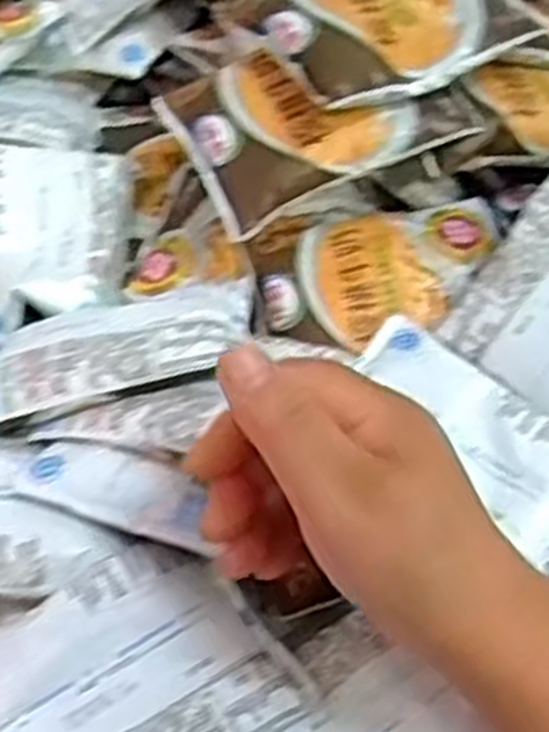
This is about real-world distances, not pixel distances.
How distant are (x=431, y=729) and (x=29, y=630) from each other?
162mm

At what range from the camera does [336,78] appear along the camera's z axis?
0.464 meters

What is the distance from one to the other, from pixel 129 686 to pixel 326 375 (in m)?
0.148

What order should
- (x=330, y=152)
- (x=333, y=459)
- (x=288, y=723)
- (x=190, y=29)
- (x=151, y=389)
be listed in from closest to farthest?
(x=333, y=459) → (x=288, y=723) → (x=151, y=389) → (x=330, y=152) → (x=190, y=29)

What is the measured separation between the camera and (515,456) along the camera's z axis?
42.6 cm

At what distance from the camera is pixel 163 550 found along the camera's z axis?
408mm

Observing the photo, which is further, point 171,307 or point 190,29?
point 190,29

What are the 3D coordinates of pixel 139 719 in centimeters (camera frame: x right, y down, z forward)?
(-5.2, 13.5, 38.2)

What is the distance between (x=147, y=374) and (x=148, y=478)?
44 millimetres

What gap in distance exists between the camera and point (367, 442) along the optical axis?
0.326m

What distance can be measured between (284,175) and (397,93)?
65mm

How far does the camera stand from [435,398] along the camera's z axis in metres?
0.446

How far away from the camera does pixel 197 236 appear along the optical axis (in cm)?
54.0

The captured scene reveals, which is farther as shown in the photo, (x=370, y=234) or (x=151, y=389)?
(x=370, y=234)

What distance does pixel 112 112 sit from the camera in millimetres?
648

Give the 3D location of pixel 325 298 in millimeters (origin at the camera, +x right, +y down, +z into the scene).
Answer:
(25, -32, 489)

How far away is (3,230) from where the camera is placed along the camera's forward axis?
545 mm

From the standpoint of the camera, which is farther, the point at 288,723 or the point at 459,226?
the point at 459,226

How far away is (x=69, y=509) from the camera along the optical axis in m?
0.414

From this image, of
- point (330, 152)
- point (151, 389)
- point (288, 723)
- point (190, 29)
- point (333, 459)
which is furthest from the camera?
point (190, 29)

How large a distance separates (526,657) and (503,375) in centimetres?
17.0

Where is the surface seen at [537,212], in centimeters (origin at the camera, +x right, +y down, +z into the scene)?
(12.3, -7.2, 47.0)
